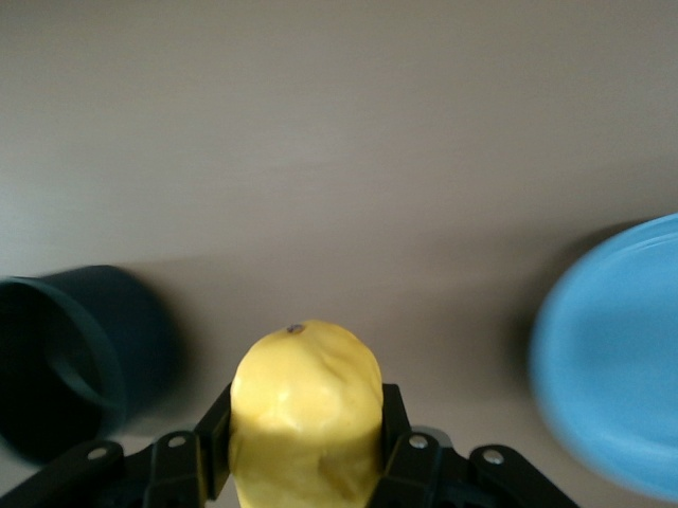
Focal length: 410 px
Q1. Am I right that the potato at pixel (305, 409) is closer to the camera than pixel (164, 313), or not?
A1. Yes

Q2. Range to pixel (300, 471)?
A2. 12 cm, roughly.

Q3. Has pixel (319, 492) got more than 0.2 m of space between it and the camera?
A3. No

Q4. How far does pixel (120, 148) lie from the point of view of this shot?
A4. It's roughly 38 cm from the lens.

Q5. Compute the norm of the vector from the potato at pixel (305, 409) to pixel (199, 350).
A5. Straight line: 30 cm.

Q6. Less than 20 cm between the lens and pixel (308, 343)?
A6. Yes

